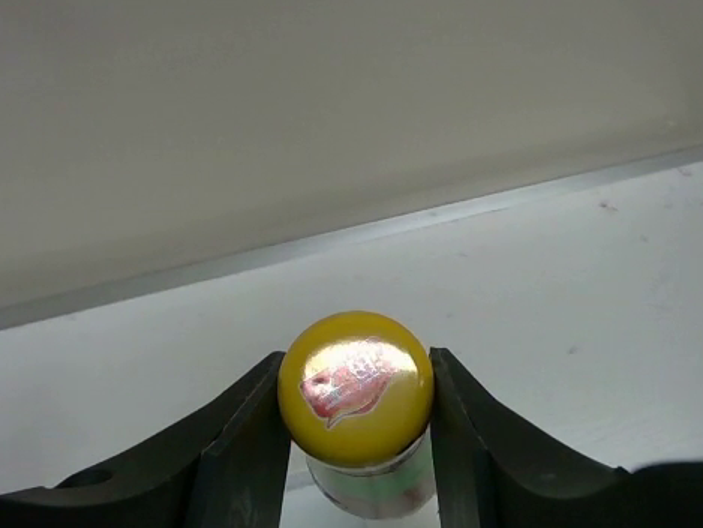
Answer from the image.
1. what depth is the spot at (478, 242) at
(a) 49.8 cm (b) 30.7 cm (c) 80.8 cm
a
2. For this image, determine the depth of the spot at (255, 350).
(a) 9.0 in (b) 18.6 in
b
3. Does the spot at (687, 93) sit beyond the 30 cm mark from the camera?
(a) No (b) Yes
b
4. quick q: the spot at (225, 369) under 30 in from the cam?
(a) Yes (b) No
a
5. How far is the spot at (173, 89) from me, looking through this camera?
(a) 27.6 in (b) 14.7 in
b
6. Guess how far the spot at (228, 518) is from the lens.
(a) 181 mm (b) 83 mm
b
